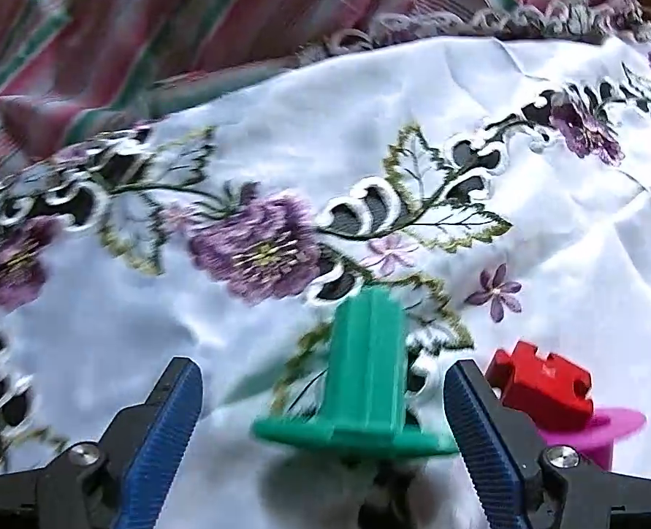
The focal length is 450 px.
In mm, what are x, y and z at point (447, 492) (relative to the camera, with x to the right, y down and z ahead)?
(49, 91, 159)

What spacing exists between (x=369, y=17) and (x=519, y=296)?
0.264 meters

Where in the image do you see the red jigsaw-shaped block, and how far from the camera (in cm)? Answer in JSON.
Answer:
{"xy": [544, 381], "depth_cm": 15.7}

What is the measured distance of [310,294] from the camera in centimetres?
20.2

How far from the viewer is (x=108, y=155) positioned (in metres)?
0.245

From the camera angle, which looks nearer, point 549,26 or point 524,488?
point 524,488

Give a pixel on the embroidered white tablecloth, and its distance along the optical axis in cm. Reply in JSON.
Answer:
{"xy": [581, 186], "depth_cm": 23.9}

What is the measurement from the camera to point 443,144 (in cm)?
25.4

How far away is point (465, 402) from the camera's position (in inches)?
4.09

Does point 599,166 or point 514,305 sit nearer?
point 514,305

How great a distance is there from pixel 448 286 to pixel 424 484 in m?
0.089

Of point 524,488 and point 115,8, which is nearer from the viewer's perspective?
point 524,488

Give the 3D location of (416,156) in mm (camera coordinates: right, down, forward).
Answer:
(52, -61, 248)

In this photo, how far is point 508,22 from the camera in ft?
1.076

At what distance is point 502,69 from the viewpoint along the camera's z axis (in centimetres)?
29.5

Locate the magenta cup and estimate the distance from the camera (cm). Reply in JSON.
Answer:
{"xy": [603, 429], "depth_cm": 13.3}

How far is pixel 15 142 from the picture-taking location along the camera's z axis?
35.0 cm

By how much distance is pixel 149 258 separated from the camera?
8.30 inches

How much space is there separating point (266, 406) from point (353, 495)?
0.050 m

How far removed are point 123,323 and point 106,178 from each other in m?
0.094
